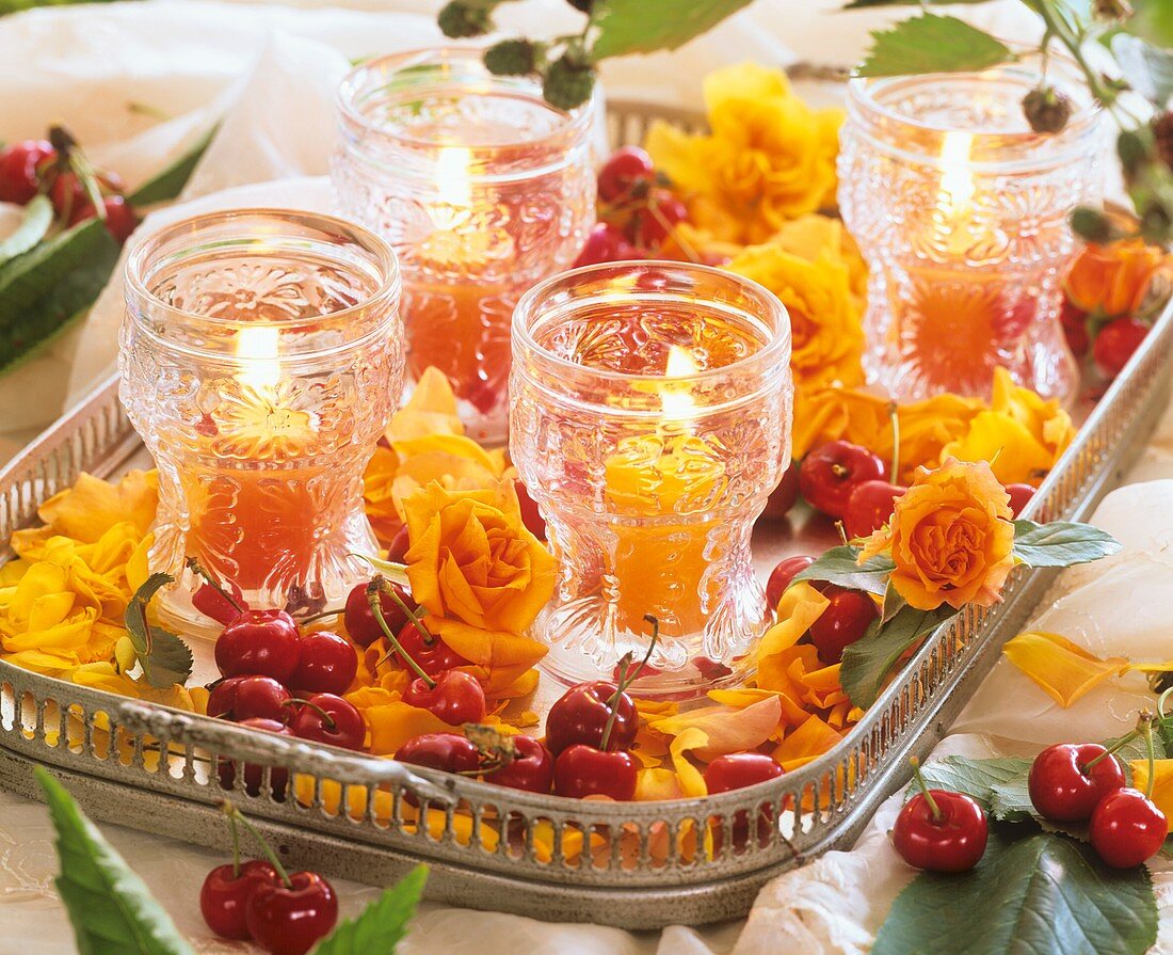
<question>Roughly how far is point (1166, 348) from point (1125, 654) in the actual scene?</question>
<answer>About 19.1 cm.</answer>
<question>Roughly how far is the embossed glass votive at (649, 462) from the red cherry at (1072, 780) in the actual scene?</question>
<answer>About 13.1 cm.</answer>
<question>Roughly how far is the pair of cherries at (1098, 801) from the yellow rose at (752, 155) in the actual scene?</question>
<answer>About 35.1 cm.</answer>
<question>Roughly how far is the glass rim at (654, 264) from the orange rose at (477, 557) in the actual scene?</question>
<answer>About 9.8 cm.</answer>
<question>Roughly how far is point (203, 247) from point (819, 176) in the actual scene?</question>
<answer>About 28.0 cm.</answer>
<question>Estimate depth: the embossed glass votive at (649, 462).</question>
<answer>About 64.6 cm.</answer>
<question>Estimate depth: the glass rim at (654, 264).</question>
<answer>About 69.2 cm.</answer>
